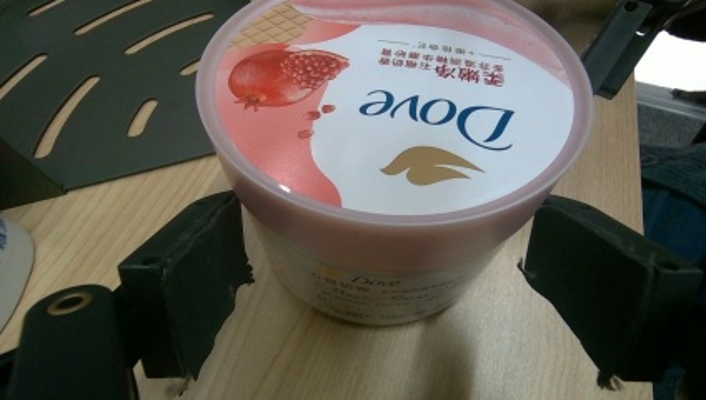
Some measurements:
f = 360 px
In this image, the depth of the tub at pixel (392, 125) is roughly 7.2 cm.
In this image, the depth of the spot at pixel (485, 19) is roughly 9.0 cm.
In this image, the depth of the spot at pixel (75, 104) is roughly 18.3 cm.
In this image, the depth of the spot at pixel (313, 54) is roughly 8.2 cm.
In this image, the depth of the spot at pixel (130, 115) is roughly 17.8 cm.
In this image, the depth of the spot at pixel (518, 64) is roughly 8.1 cm.
